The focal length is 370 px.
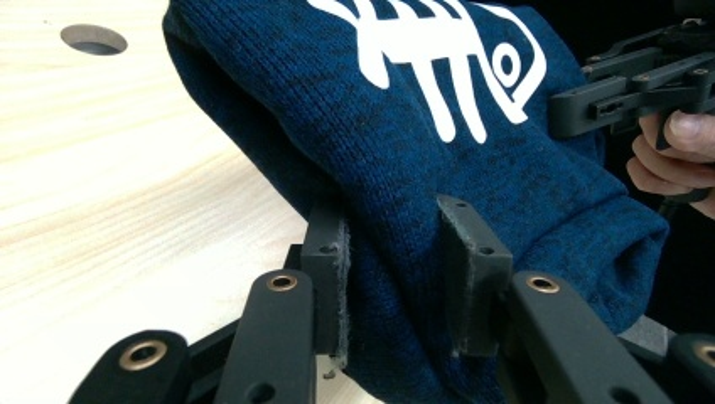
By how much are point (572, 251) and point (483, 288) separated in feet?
0.315

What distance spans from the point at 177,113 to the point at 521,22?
272 millimetres

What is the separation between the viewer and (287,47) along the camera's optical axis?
0.075 m

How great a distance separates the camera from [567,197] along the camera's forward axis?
0.164m

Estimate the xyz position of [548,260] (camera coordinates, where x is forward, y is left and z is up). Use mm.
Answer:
(138, -74, -22)

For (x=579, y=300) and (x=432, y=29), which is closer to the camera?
(x=579, y=300)

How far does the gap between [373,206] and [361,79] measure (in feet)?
0.096

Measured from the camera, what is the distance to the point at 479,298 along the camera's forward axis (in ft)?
0.242

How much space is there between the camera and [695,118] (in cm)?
19.1

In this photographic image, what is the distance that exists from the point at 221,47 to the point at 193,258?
7.63 inches

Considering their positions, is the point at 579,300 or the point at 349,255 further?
the point at 349,255

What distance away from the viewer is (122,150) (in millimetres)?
267

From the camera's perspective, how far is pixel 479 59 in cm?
14.8

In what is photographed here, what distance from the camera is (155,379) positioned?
51mm

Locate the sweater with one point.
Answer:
(439, 142)

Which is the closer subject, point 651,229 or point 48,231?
point 651,229

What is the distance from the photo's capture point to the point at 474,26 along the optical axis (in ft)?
0.495

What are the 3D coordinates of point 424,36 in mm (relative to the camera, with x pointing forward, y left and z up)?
(119, -22, 54)
